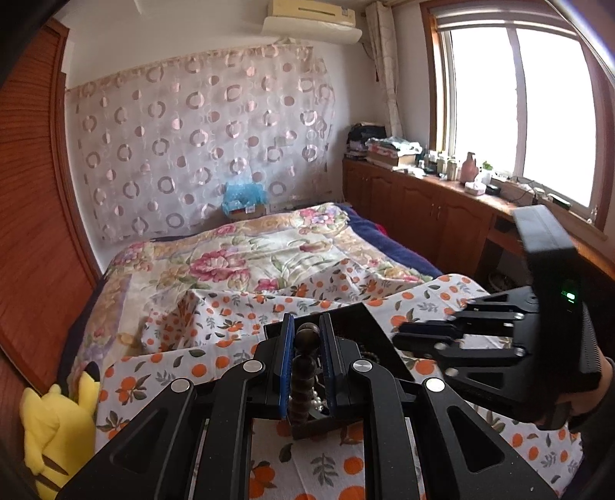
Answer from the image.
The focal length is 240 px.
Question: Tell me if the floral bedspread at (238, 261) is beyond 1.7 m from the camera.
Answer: nope

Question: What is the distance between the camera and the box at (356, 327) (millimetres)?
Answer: 296 mm

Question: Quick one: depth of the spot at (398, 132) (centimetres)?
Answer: 178.2 cm

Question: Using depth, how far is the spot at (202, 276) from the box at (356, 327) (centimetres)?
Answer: 82.7 cm

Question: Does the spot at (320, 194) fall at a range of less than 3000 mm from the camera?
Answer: yep

